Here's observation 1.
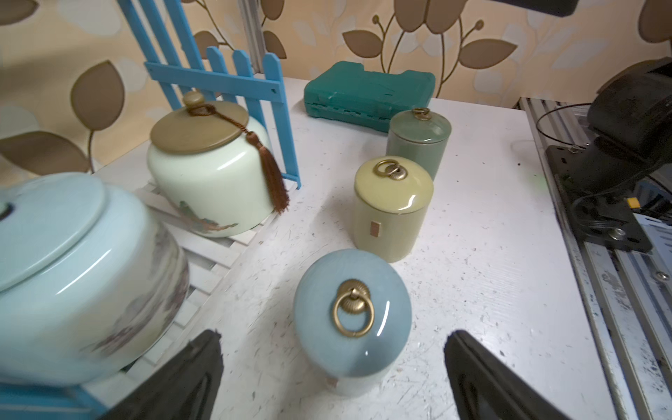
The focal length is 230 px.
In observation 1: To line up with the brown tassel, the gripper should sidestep left.
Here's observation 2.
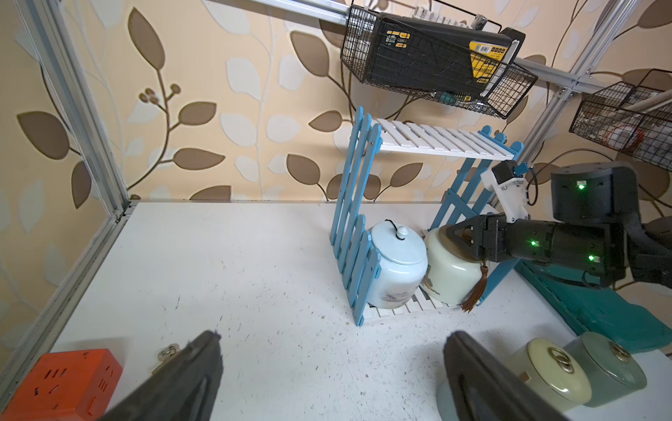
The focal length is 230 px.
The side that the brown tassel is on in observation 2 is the right.
